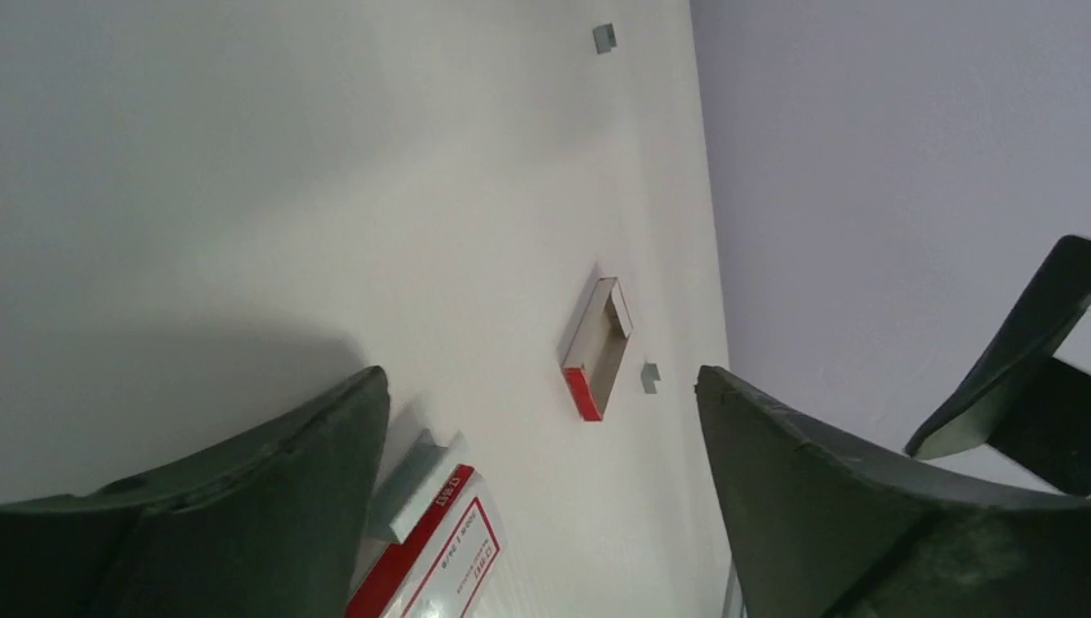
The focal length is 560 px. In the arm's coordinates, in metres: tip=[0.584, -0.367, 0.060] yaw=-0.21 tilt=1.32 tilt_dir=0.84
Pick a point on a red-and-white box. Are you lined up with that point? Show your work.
Red-and-white box: pixel (430, 572)
Where the gripper would land if it went straight down: (419, 378)
Offset right in the picture ≈ -0.007 m
Offset up in the picture ≈ -0.053 m
Picture right, in the arm's axes = (cos(yaw), sin(yaw)) = (cos(-0.21), sin(-0.21)) = (0.978, -0.208)
Picture up, in the arm's axes = (-sin(yaw), cos(yaw)) = (0.208, 0.978)
Move = offset right × picture right + offset up × picture up = -0.007 × (0.978, -0.208) + (-0.053) × (0.208, 0.978) = (-0.018, -0.050) m
New position = tip + move = (0.584, -0.367) + (-0.018, -0.050) = (0.566, -0.417) m
Distance to move = √((-0.018)² + (-0.050)²) = 0.053 m
Lined up (within 0.02 m)? 0.053 ≥ 0.02, so no
